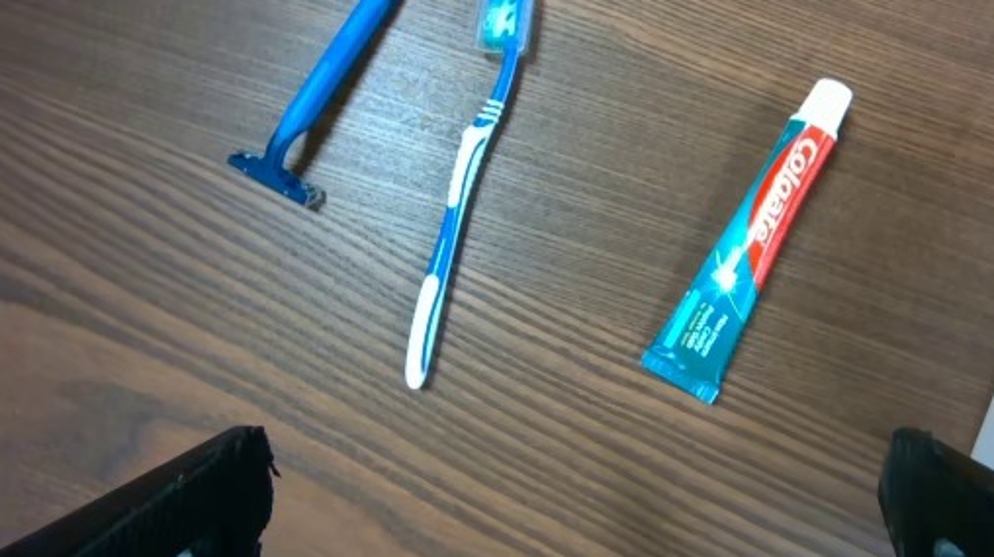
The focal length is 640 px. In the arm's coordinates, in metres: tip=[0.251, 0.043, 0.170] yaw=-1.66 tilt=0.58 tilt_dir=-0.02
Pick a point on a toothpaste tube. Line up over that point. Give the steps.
Toothpaste tube: pixel (689, 350)
Where the gripper would land: (595, 362)
Gap right in the picture ~ 0.039 m
Gap up in the picture ~ 0.006 m
Picture right, in the arm's axes = (cos(yaw), sin(yaw)) = (cos(-1.66), sin(-1.66)) = (-0.089, -0.996)
Picture up, in the arm's axes = (-sin(yaw), cos(yaw)) = (0.996, -0.089)
Move = gap right * picture right + gap up * picture up = 0.039 * (-0.089, -0.996) + 0.006 * (0.996, -0.089) = (0.003, -0.039) m
New position = tip + move = (0.251, 0.043) + (0.003, -0.039) = (0.254, 0.004) m
Distance to move = sqrt(0.003**2 + (-0.039)**2) = 0.039 m
Lined up before moving (within 0.02 m)? 0.039 >= 0.02, so no
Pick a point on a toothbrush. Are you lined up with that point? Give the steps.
Toothbrush: pixel (503, 34)
Where the gripper would land: (595, 362)
Gap right in the picture ~ -0.042 m
Gap up in the picture ~ 0.143 m
Picture right, in the arm's axes = (cos(yaw), sin(yaw)) = (cos(-1.66), sin(-1.66)) = (-0.089, -0.996)
Picture up, in the arm's axes = (-sin(yaw), cos(yaw)) = (0.996, -0.089)
Move = gap right * picture right + gap up * picture up = -0.042 * (-0.089, -0.996) + 0.143 * (0.996, -0.089) = (0.146, 0.029) m
New position = tip + move = (0.251, 0.043) + (0.146, 0.029) = (0.397, 0.072) m
Distance to move = sqrt(0.146**2 + 0.029**2) = 0.149 m
Lined up (within 0.02 m)? 0.149 >= 0.02, so no
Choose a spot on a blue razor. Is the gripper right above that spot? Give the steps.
Blue razor: pixel (259, 165)
Where the gripper would land: (595, 362)
Gap right in the picture ~ -0.149 m
Gap up in the picture ~ 0.084 m
Picture right, in the arm's axes = (cos(yaw), sin(yaw)) = (cos(-1.66), sin(-1.66)) = (-0.089, -0.996)
Picture up, in the arm's axes = (-sin(yaw), cos(yaw)) = (0.996, -0.089)
Move = gap right * picture right + gap up * picture up = -0.149 * (-0.089, -0.996) + 0.084 * (0.996, -0.089) = (0.097, 0.141) m
New position = tip + move = (0.251, 0.043) + (0.097, 0.141) = (0.348, 0.184) m
Distance to move = sqrt(0.097**2 + 0.141**2) = 0.171 m
Lined up (within 0.02 m)? 0.171 >= 0.02, so no
